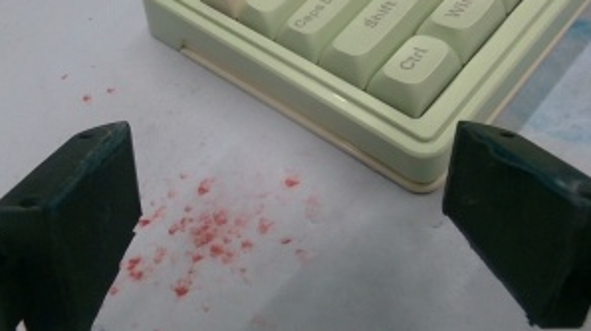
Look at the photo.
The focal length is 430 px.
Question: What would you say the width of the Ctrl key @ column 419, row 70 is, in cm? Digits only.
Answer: 2.2

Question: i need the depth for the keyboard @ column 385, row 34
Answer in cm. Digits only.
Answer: 12.7

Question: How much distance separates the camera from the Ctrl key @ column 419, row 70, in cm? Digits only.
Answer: 11.9

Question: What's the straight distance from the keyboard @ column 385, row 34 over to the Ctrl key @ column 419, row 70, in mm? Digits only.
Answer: 17

